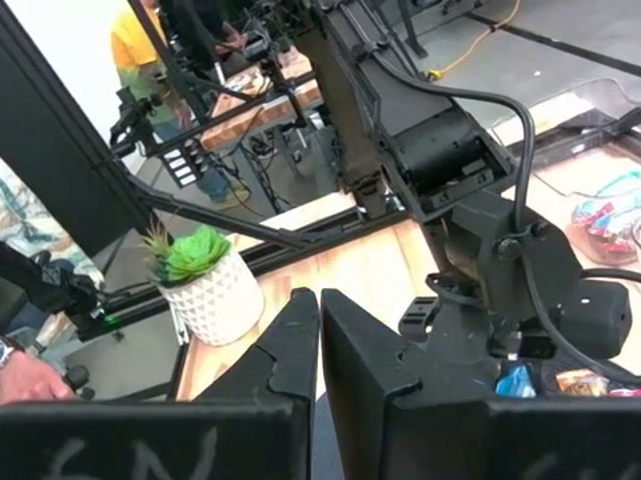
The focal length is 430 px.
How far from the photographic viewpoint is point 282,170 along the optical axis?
304.4 cm

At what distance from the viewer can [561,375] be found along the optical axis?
0.423m

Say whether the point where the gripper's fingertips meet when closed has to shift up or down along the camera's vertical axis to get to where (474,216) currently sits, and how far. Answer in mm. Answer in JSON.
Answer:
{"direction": "up", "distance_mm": 33}

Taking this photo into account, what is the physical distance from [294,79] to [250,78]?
394 millimetres

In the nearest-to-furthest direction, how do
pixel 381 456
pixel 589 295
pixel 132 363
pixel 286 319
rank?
pixel 381 456
pixel 286 319
pixel 589 295
pixel 132 363

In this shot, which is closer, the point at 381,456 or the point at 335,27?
the point at 381,456

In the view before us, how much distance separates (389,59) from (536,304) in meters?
0.217

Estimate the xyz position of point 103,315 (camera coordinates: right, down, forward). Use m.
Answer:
(-0.437, 0.152, 0.840)

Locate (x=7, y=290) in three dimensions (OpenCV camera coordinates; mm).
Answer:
(-1472, 236, 1915)

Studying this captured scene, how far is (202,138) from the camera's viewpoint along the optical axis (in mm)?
1711

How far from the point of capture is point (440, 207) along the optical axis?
32.0 cm

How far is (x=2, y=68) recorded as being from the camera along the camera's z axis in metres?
2.604

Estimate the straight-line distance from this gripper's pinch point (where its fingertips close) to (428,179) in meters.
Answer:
0.236

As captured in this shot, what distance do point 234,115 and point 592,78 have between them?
205.1 cm

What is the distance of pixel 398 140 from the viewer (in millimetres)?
331

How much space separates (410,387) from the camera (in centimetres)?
6.2

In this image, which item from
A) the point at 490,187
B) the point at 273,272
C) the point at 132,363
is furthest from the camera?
the point at 132,363

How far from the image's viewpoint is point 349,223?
0.774 metres

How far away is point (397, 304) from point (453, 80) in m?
3.070

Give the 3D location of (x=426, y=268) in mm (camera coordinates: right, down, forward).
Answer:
(148, 40, 628)

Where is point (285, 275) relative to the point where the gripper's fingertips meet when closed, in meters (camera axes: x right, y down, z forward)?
(-0.064, 0.043, 0.642)

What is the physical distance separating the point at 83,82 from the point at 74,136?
10.461 feet

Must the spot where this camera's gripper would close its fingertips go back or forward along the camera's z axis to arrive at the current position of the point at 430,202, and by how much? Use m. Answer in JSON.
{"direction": "forward", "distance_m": 0.214}

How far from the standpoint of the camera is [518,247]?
273 millimetres

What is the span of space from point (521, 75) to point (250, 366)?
129.60 inches

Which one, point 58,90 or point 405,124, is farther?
point 58,90

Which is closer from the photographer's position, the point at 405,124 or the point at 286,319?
the point at 286,319
